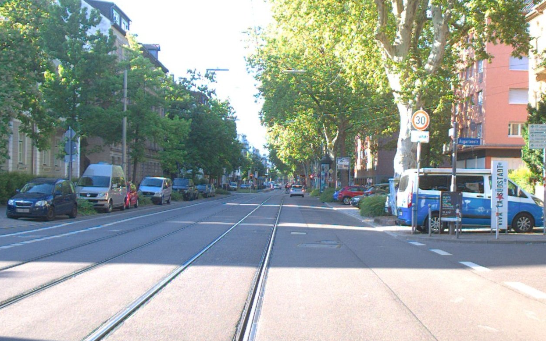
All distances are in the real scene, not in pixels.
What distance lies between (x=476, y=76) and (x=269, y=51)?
62.8 ft

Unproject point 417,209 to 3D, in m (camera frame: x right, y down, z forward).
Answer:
(4.63, 1.18, 22.43)

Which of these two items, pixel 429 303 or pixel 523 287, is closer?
pixel 429 303

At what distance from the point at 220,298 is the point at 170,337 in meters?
2.53

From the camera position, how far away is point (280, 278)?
11571mm

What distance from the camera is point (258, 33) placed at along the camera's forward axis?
6754cm

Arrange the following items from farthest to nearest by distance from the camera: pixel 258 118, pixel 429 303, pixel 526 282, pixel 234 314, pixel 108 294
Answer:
pixel 258 118 > pixel 526 282 > pixel 108 294 > pixel 429 303 > pixel 234 314

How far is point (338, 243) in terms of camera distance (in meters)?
18.6

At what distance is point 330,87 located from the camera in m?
62.6

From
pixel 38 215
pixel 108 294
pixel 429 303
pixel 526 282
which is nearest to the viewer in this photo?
pixel 429 303

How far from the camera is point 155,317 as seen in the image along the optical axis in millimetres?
8031

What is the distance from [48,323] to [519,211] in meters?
18.4

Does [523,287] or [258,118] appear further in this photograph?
[258,118]

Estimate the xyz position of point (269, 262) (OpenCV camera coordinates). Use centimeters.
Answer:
(-6, 171, 1384)

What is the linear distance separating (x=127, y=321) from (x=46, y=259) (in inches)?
264

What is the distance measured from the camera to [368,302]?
9.07 m

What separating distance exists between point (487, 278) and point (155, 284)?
526cm

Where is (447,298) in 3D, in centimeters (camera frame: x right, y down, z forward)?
(234, 164, 936)

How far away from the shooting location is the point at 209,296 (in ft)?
31.4

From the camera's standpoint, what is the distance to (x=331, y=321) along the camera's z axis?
7.80 metres

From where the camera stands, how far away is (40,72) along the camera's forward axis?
38.4m

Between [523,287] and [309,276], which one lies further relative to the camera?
[309,276]

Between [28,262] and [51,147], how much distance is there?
2935cm
